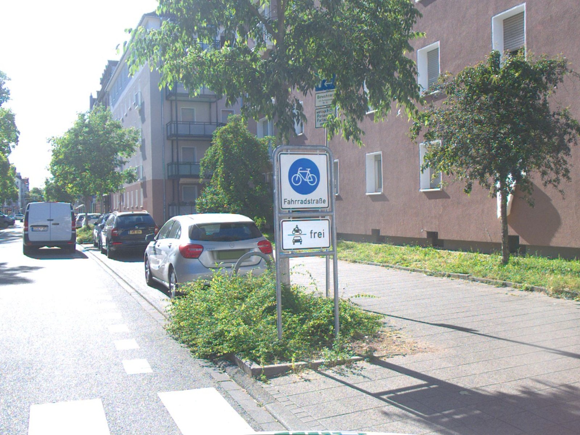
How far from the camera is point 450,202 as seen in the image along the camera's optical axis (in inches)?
669

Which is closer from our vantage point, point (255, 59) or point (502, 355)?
point (502, 355)

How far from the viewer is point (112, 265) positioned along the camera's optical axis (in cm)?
1706

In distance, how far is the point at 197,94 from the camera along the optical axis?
8995mm

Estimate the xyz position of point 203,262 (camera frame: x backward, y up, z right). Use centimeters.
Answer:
(-941, -69, -139)

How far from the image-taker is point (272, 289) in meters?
7.09

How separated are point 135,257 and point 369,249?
25.2ft

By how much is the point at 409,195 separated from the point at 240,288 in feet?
40.6

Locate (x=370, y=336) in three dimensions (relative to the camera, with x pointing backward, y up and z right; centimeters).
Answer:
(-691, -134, 95)

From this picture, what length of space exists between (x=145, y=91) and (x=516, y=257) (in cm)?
3790

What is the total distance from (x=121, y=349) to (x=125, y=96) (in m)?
52.2

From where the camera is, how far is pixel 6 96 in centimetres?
6071

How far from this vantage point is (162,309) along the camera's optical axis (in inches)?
372

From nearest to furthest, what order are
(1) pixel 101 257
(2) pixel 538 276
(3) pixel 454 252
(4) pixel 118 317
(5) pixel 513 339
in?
1. (5) pixel 513 339
2. (4) pixel 118 317
3. (2) pixel 538 276
4. (3) pixel 454 252
5. (1) pixel 101 257

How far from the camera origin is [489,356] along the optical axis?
582cm

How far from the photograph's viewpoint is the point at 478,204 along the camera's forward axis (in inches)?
625

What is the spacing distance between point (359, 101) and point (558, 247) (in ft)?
27.3

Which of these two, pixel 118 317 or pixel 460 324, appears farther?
pixel 118 317

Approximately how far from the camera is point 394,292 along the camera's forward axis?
10112mm

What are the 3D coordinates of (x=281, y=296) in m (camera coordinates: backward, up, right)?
(-7.05, -0.91, -0.11)

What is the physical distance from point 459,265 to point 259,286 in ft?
19.8

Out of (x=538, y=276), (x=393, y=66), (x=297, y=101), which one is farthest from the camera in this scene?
(x=538, y=276)

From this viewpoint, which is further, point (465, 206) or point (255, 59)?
point (465, 206)
